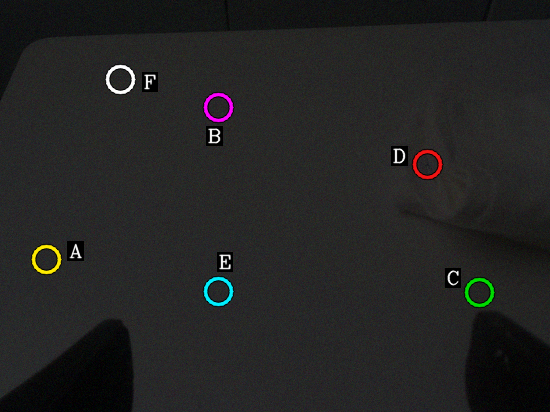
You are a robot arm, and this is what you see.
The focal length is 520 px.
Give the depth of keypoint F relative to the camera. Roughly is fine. 59 cm
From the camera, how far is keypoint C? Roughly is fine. 41 cm
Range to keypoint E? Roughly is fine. 41 cm
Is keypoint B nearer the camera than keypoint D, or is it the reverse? keypoint D
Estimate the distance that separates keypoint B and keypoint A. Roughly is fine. 24 cm
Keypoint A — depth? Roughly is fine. 44 cm
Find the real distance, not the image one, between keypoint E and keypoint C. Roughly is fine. 20 cm
